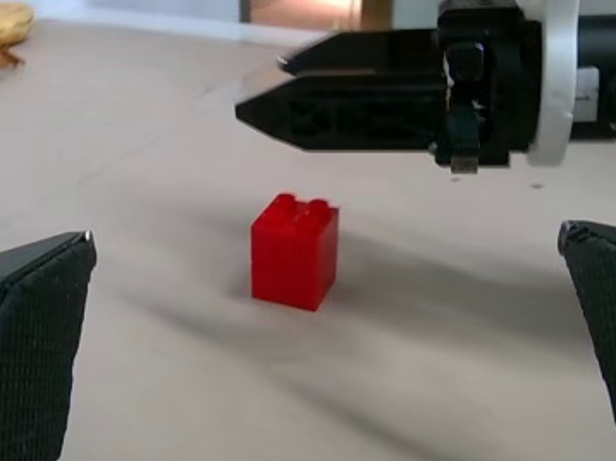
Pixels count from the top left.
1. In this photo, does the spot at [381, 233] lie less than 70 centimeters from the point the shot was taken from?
yes
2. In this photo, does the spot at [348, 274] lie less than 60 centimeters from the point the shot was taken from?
yes
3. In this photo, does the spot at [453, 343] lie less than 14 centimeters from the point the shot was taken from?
no
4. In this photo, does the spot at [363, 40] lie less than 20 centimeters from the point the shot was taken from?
no
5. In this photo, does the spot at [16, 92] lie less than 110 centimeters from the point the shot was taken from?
yes
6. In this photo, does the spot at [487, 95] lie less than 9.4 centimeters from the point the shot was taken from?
no
